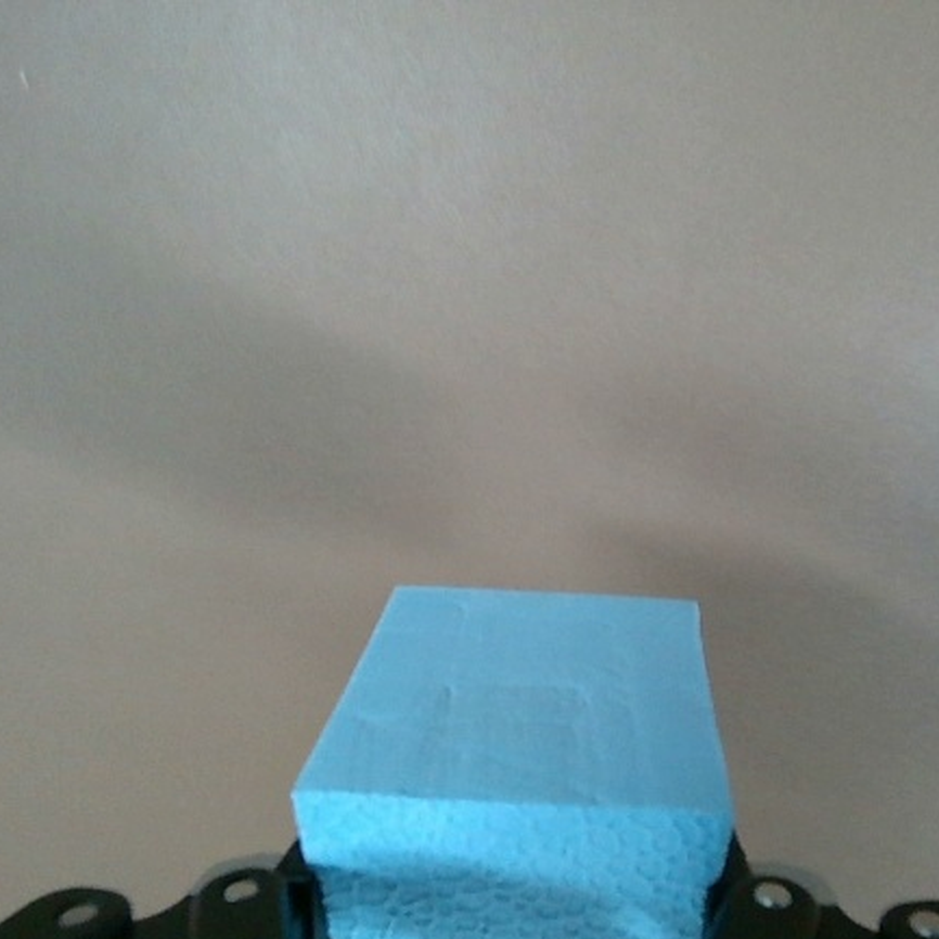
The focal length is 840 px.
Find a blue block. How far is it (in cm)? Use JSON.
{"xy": [515, 812], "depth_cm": 10.8}
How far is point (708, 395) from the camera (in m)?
0.292
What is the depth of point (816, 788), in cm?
33.4
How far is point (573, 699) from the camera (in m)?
0.128
